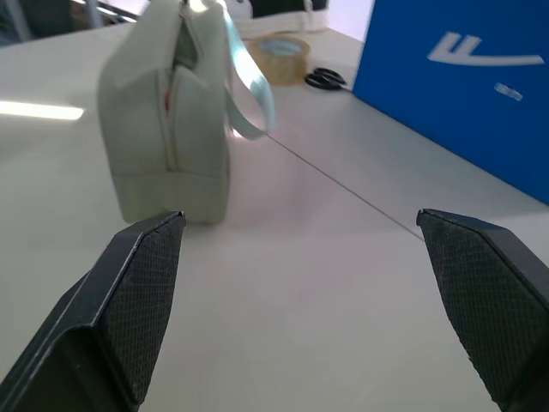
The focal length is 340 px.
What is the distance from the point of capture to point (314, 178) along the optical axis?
1.126 feet

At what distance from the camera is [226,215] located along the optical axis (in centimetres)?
29.2

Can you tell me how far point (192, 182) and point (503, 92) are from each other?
0.318 meters

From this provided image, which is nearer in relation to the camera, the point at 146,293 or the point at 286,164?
the point at 146,293

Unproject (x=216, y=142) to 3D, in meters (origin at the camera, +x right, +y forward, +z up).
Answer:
(-0.037, 0.234, 0.043)

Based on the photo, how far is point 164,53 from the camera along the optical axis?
21.5 centimetres

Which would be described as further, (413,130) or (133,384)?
(413,130)

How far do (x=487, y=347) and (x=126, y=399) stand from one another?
2.89 inches

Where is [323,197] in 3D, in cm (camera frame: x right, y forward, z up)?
(5.1, 32.1, 0.7)

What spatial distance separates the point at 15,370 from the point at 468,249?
90 mm

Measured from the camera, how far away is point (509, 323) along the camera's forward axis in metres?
0.064

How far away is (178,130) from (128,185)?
5.9 cm

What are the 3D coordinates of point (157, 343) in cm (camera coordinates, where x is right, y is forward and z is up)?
(-2.5, 7.4, -3.1)

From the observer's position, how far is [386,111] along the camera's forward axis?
452 millimetres

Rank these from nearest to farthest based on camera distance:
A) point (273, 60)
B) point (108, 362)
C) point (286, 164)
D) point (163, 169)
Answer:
1. point (108, 362)
2. point (163, 169)
3. point (286, 164)
4. point (273, 60)

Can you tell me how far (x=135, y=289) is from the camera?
0.067 meters

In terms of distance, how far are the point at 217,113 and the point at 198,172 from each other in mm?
46

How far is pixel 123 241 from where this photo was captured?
7.2cm

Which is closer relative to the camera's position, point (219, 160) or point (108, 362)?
point (108, 362)

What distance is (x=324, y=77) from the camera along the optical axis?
0.523 meters

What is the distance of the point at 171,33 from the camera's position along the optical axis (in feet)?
0.725

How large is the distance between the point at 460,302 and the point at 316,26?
73.4 cm

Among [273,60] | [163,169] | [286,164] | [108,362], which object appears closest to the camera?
[108,362]
